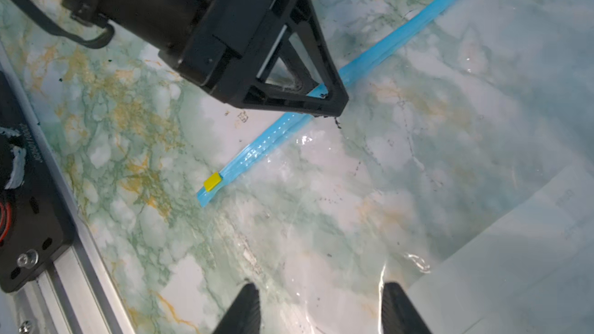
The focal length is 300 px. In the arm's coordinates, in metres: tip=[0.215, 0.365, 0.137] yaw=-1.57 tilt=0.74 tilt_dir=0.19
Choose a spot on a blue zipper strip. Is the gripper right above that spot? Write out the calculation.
Blue zipper strip: pixel (287, 125)
Going straight down, the gripper lands at: (342, 253)
Gap right in the picture ≈ -0.041 m
Gap up in the picture ≈ 0.086 m
Picture right, in the arm's axes = (cos(yaw), sin(yaw)) = (cos(-1.57), sin(-1.57)) = (0.001, -1.000)
Picture up, in the arm's axes = (-sin(yaw), cos(yaw)) = (1.000, 0.001)
Move = gap right * picture right + gap up * picture up = -0.041 * (0.001, -1.000) + 0.086 * (1.000, 0.001) = (0.086, 0.041) m
Target = tip + move = (0.215, 0.365) + (0.086, 0.041) = (0.301, 0.406) m
Distance to move = sqrt(0.086^2 + 0.041^2) = 0.095 m
Lined up (within 0.02 m)? 0.095 >= 0.02, so no
